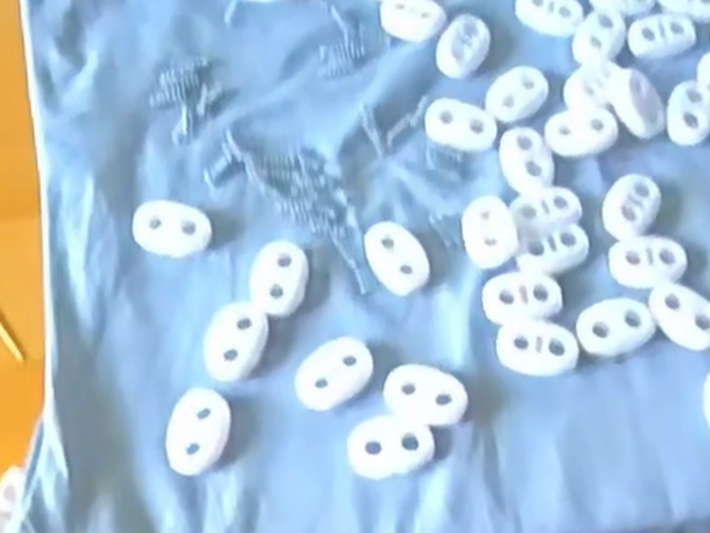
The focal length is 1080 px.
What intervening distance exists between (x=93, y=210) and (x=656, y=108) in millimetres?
176

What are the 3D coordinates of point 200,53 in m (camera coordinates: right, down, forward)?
(-0.050, -0.069, 0.355)

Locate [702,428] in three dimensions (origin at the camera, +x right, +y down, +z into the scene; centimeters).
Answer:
(9.6, 4.5, 29.3)

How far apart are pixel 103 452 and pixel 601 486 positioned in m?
0.133

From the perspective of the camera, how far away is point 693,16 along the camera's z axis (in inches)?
14.05

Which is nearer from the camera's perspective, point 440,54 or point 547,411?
point 547,411

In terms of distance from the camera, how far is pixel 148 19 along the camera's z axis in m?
0.362

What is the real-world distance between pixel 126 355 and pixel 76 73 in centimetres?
10.1

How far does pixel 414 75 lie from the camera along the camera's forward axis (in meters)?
0.349

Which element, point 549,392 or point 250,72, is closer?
point 549,392

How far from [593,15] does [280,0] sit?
104 mm

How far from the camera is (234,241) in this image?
322 millimetres

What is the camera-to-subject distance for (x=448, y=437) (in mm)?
290

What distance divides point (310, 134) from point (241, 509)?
11.9 centimetres

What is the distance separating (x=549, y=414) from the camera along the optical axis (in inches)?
11.67

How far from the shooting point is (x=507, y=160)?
332 millimetres

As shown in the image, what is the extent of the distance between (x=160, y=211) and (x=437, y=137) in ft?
0.290

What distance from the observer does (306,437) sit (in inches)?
11.52

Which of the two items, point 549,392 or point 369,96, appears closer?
point 549,392

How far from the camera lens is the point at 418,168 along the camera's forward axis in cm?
33.4

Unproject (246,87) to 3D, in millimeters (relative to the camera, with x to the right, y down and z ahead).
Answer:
(-35, -57, 349)
